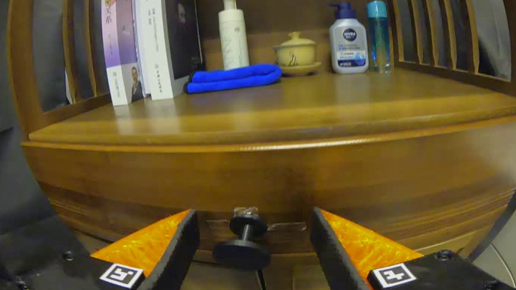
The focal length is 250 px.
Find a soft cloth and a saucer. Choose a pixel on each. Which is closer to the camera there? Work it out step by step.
Soft cloth: pixel (259, 74), depth ≈ 34.1 cm
Saucer: pixel (293, 70), depth ≈ 38.8 cm
Depths: 34.1 < 38.8
Answer: soft cloth
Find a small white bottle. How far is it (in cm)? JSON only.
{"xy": [346, 33], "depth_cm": 35.9}
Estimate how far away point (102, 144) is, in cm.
16.5
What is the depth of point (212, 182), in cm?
15.1
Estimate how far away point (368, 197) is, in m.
0.143
